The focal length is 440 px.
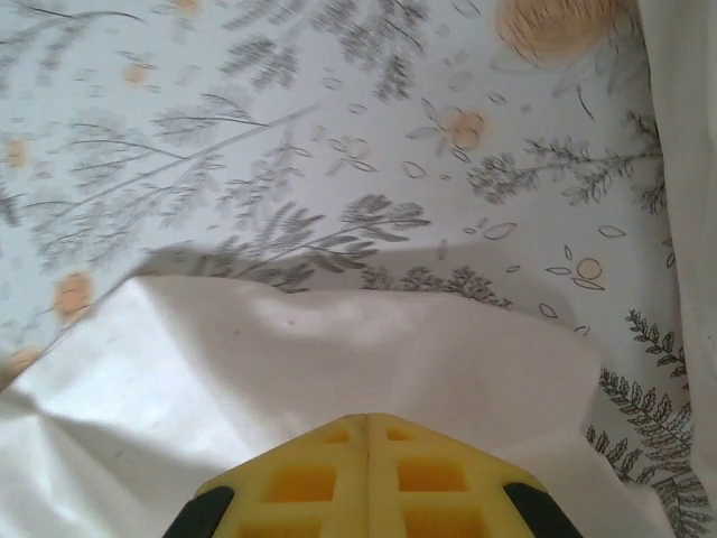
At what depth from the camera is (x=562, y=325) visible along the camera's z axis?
0.148m

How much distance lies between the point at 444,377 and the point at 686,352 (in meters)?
0.072

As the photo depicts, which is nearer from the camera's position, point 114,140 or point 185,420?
point 185,420

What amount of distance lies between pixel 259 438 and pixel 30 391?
0.113m

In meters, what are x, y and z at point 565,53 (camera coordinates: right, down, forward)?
(0.071, -0.075, 0.151)

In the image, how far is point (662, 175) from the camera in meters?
0.142

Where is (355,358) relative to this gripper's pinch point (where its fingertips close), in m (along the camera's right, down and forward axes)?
(-0.003, -0.003, 0.068)

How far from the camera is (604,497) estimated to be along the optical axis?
13.3 cm

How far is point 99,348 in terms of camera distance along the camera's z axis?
0.184 meters

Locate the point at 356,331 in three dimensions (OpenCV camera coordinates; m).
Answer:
(-0.002, 0.023, 0.162)

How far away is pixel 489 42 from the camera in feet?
0.519

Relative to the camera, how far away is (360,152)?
170 millimetres

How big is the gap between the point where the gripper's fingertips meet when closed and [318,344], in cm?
7.4

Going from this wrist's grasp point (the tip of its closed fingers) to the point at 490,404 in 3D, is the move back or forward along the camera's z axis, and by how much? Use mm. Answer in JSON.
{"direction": "forward", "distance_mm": 52}

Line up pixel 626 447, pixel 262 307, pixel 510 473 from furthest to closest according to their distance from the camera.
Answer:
pixel 262 307 → pixel 626 447 → pixel 510 473

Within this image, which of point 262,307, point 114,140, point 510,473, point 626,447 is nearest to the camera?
point 510,473

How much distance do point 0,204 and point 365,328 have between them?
20.0cm

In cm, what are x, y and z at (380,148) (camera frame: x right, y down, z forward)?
(0.7, -4.6, 16.7)

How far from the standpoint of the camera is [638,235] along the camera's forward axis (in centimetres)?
14.3

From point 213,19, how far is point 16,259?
151 millimetres

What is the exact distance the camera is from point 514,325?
149 millimetres

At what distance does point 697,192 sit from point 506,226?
5.6 cm

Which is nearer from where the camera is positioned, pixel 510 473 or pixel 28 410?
pixel 510 473

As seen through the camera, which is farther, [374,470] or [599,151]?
[599,151]

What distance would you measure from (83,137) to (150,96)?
0.041 meters

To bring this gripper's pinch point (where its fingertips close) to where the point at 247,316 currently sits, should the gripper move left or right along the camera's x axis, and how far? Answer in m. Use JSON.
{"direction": "left", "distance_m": 0.047}

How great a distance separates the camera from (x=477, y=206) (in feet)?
0.516
